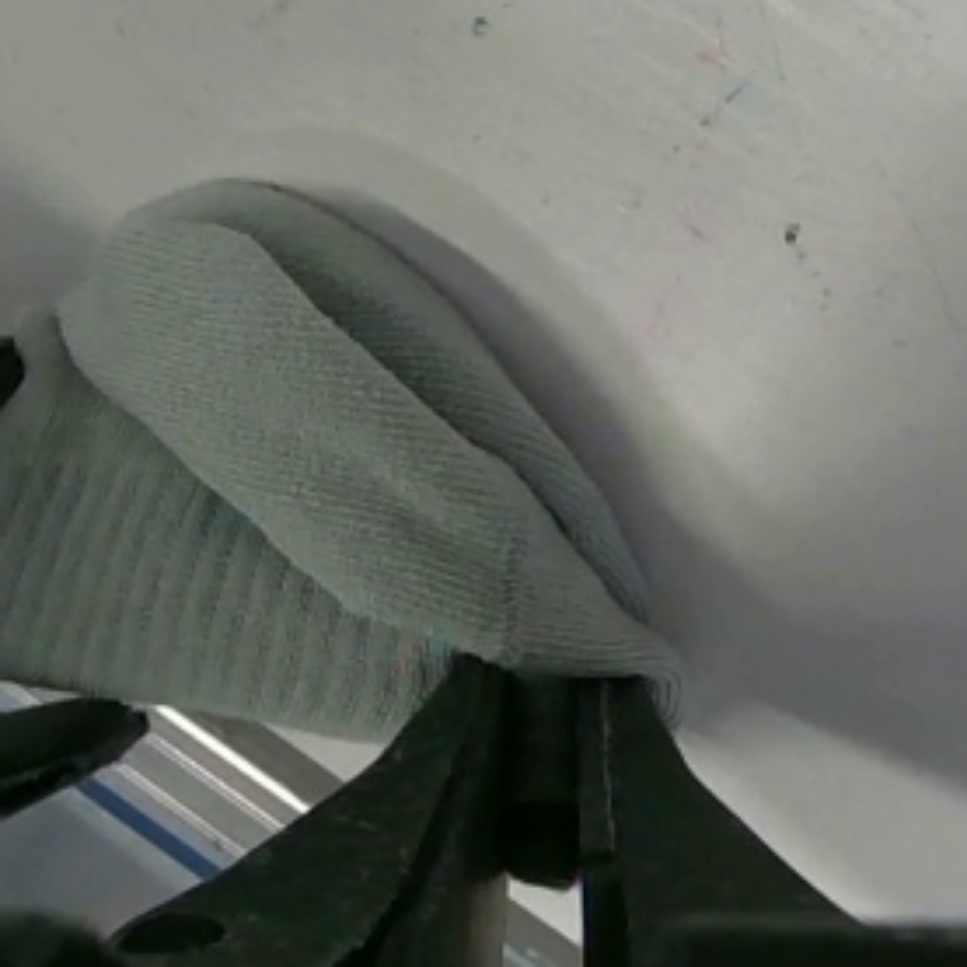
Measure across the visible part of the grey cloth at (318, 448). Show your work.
True size ≈ 5.3 cm
Endpoints: (274, 721), (355, 225)
Apparent size = √((355 − 274)² + (721 − 225)²) = 503 px
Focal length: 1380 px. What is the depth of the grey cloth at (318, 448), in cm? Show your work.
Distance = focal length × true size / apparent size = 1380 × 5.3 / 503 = 14.5 cm
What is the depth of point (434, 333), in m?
0.130
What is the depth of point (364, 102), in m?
0.120
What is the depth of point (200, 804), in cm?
28.7
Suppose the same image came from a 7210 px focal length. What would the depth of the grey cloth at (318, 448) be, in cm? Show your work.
Distance = focal length × true size / apparent size = 7210 × 5.3 / 503 = 76.0 cm
